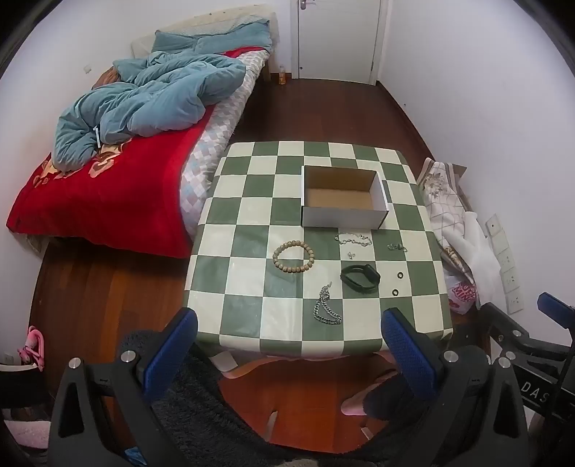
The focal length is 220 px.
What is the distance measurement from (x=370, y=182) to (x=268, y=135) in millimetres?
1101

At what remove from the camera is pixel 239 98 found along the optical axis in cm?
88.8

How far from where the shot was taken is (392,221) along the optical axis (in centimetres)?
49.5

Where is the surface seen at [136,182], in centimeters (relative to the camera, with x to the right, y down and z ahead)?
(-43.9, -15.4, 53.1)

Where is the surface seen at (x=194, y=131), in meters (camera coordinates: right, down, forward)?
(-0.313, -0.350, 0.651)

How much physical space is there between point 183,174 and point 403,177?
0.627m

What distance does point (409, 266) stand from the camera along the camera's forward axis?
434mm

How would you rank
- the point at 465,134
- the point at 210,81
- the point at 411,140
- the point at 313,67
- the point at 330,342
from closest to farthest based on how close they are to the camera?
the point at 330,342 < the point at 210,81 < the point at 465,134 < the point at 411,140 < the point at 313,67

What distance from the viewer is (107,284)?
86.4 centimetres

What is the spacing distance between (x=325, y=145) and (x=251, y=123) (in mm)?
1098

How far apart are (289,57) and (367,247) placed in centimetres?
232.8

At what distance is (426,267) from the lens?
430mm

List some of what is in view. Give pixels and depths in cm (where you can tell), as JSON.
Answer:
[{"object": "wooden bead bracelet", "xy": [294, 257]}, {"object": "black watch band", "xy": [360, 277]}, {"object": "bed", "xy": [116, 172], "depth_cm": 55.9}, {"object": "heavy silver chain", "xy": [325, 306]}, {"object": "empty white cardboard box", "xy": [343, 199], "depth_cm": 52.8}, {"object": "green-and-cream checked table", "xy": [250, 284], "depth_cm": 42.4}]

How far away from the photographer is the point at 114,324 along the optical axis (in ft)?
2.498

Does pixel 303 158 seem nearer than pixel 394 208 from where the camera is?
No

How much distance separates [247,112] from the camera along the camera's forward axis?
63.45 inches

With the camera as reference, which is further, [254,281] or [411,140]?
[411,140]

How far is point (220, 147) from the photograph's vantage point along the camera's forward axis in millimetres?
695
